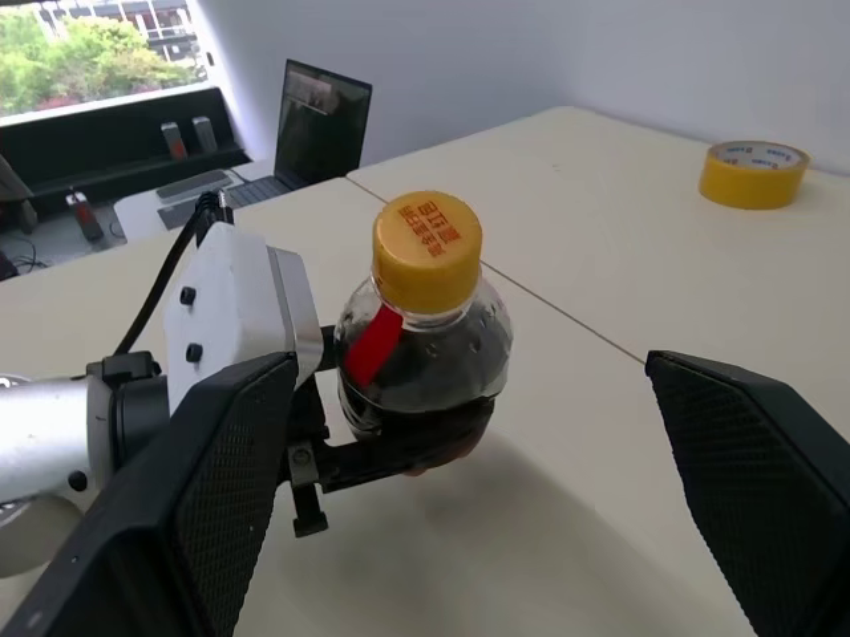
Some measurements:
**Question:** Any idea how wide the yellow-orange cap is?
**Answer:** 2.6 cm

